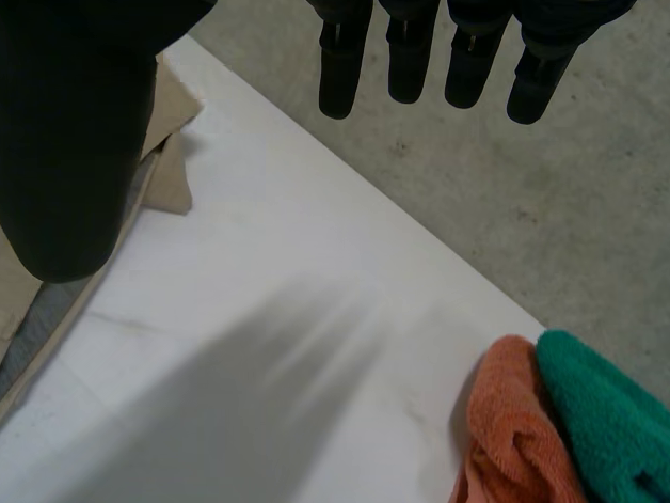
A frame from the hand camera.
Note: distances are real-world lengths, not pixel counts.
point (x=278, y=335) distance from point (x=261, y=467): 9.0 centimeters
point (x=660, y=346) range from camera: 57.7 centimeters
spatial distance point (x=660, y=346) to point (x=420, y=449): 48.4 centimeters
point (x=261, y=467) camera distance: 21.9 centimeters
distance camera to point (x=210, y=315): 26.9 centimeters
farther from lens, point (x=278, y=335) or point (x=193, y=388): Point (x=278, y=335)
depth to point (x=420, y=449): 28.8 centimeters
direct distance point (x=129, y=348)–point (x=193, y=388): 4.0 centimeters
